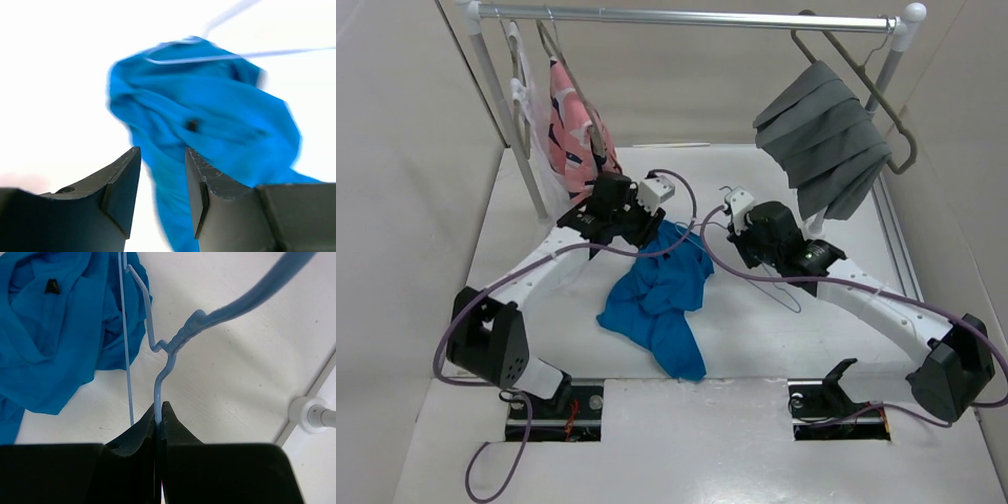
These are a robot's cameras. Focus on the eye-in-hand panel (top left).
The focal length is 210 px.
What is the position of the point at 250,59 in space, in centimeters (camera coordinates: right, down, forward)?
(11.1, -9.5, 28.0)

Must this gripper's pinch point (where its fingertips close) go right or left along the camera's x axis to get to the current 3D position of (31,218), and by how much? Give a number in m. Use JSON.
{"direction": "left", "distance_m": 0.020}

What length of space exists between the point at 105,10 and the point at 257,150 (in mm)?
276

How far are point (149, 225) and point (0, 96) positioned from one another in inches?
11.21

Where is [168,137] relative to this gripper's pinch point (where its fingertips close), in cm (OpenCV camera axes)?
(0.4, -0.5, 10.9)

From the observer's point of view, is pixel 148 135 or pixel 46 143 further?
pixel 46 143

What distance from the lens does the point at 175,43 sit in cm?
27.5

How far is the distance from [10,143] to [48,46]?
0.15 metres

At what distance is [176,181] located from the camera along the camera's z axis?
25.9cm

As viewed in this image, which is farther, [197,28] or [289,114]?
[197,28]

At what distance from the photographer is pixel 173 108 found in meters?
0.25

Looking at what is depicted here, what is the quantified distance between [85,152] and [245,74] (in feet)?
0.80

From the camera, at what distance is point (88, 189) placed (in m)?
0.07

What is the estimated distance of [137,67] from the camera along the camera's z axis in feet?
0.89

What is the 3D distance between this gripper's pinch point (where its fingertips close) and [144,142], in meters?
0.12

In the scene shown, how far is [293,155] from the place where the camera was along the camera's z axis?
0.841 feet

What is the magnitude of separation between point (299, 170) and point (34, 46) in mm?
412

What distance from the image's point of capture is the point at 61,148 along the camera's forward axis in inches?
11.59

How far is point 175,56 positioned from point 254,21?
12.0 centimetres

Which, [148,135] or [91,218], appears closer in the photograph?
[91,218]

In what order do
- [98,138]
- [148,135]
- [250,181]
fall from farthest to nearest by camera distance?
[98,138] → [148,135] → [250,181]

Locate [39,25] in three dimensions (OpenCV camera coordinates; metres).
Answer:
(-0.185, -0.147, 0.289)

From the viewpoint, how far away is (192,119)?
251mm

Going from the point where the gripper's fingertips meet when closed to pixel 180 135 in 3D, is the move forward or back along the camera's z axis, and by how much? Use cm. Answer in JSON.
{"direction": "forward", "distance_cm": 10.3}

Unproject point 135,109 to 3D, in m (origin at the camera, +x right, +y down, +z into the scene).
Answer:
(-0.045, -0.025, 0.269)

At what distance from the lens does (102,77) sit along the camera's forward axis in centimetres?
28.9

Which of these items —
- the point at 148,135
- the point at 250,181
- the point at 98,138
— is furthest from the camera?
the point at 98,138
